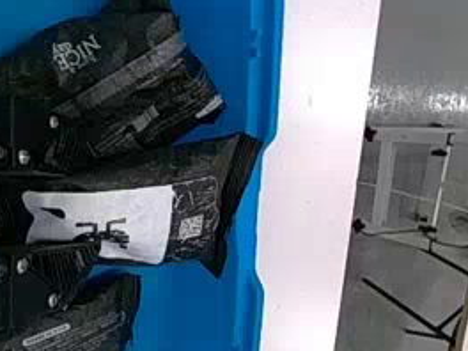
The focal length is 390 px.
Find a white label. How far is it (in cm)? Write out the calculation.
Position in the image: (133, 210)
Edge pixels: (32, 225), (171, 225)
Apparent span = 171 − 32 = 139 px
True span ≈ 6.1 cm
Depth = focal length × true span / apparent span = 390 × 6.1 / 139 = 17.1 cm
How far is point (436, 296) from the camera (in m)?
2.41
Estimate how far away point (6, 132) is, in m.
0.13
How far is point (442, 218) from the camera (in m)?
2.15
